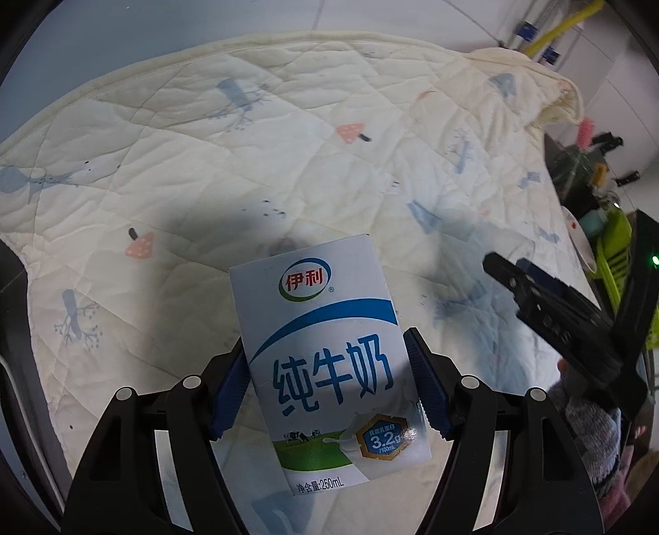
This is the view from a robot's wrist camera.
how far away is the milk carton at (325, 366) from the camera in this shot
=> About 0.088 m
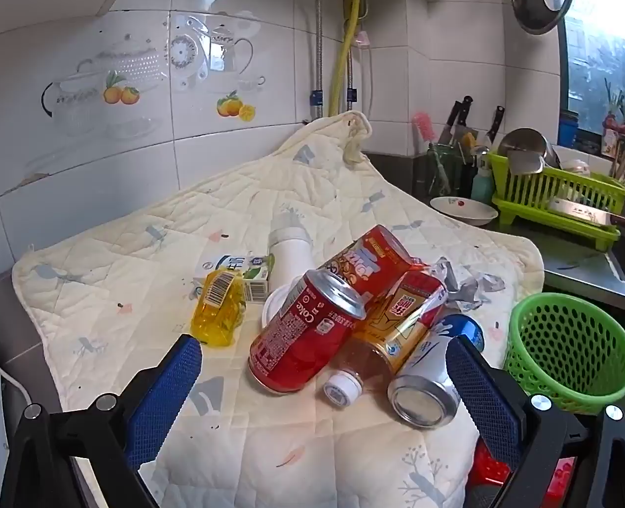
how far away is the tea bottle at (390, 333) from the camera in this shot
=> About 0.263 m
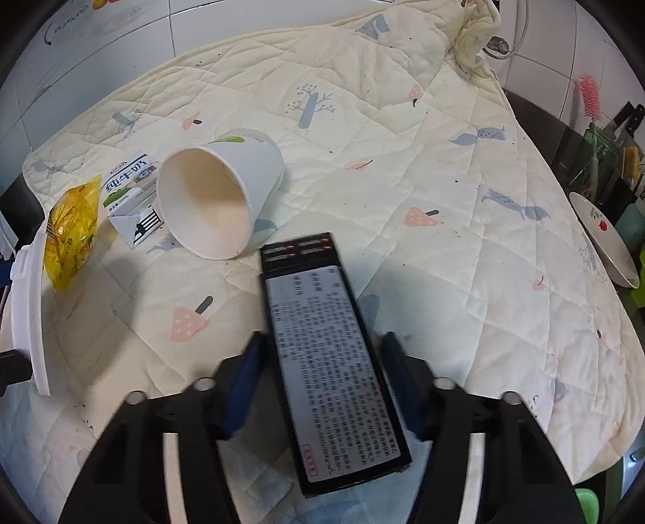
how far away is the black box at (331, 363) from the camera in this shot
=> About 0.097 m
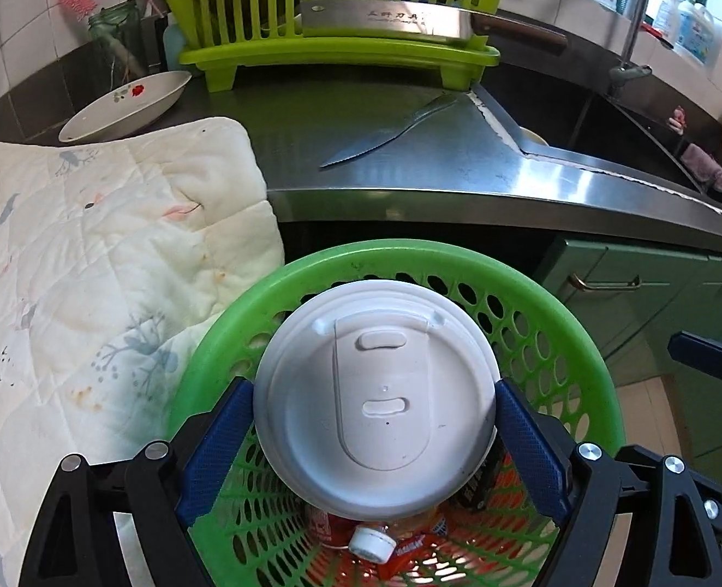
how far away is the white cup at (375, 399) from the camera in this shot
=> About 0.102 m
